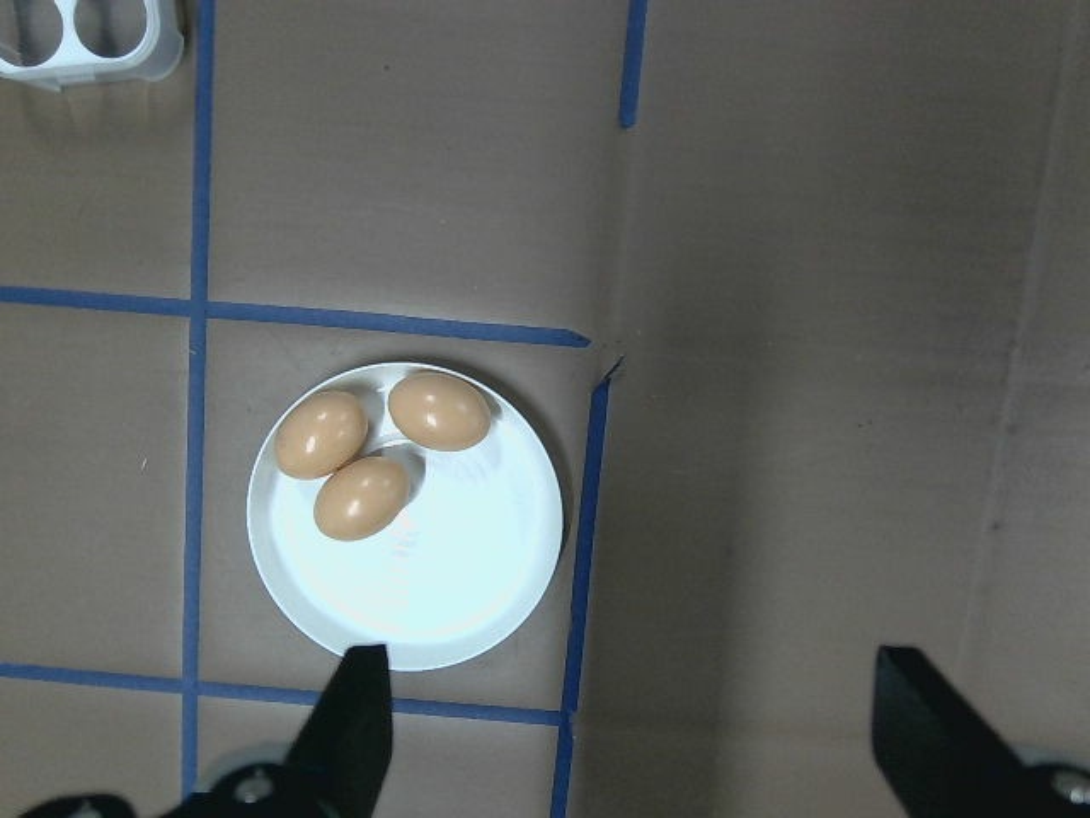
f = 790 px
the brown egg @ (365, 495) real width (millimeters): 54
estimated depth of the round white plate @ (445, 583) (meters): 0.476
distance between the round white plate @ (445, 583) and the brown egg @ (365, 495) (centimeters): 8.3
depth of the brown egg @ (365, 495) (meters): 0.431
